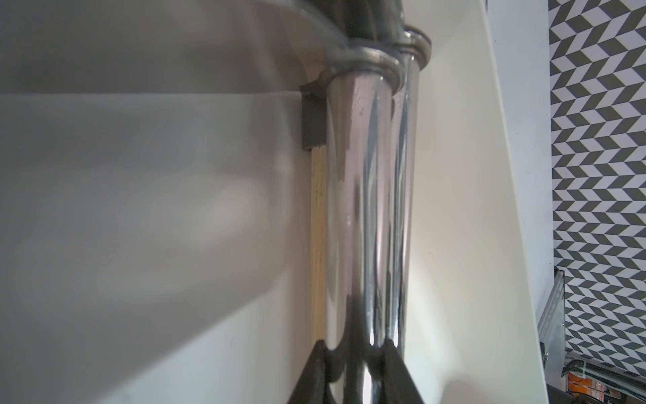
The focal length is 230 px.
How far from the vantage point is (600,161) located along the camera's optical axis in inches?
16.09

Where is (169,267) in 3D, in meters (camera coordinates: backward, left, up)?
(-0.093, 0.069, -0.022)

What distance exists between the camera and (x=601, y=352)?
0.565m

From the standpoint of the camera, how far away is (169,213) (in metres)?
0.092

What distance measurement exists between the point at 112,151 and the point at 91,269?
4.0cm

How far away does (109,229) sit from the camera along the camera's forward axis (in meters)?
0.081

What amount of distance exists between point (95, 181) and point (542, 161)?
1.897 ft

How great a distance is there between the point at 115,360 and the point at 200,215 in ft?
0.190

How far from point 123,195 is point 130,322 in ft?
0.151

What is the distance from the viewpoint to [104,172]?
0.258 ft

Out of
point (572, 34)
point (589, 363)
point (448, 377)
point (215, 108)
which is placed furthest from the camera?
point (589, 363)

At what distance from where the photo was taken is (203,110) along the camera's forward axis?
0.095 m

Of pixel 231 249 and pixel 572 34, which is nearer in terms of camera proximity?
pixel 231 249

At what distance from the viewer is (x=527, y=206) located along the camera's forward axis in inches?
14.77

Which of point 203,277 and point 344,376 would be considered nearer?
point 344,376

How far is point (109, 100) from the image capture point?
0.255 feet

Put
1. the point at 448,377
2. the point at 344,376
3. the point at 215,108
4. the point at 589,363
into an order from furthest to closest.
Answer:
the point at 589,363 → the point at 448,377 → the point at 215,108 → the point at 344,376

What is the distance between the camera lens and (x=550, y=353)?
51.9 centimetres

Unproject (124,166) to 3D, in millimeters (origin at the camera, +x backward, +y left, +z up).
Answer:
(-82, 77, 15)

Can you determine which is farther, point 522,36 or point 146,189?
point 522,36

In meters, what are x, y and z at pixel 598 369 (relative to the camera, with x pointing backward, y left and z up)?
(-0.577, -0.677, -0.379)

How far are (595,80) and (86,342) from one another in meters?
0.639

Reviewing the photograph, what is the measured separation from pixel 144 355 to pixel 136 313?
17 millimetres
